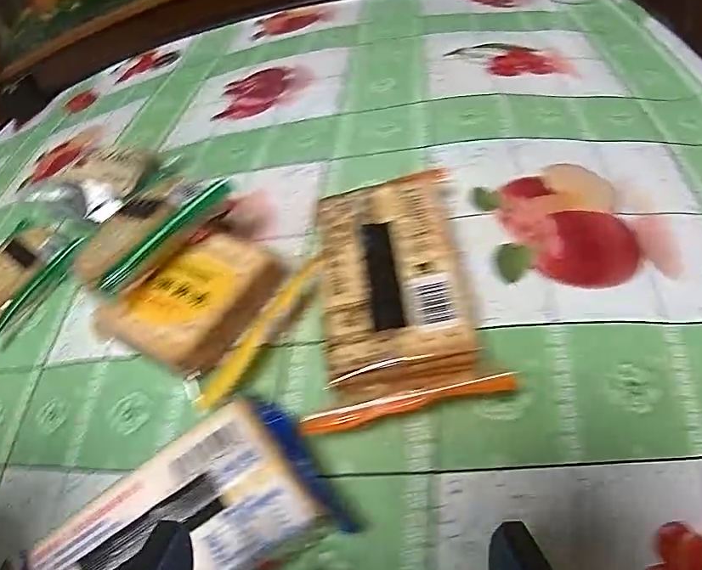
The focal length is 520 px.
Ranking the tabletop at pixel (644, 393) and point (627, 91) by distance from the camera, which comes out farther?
point (627, 91)
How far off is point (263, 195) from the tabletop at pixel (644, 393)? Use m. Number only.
0.219
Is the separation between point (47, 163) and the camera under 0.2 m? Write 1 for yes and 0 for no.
0
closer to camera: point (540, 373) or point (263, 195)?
point (540, 373)
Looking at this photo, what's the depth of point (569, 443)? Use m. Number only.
0.158
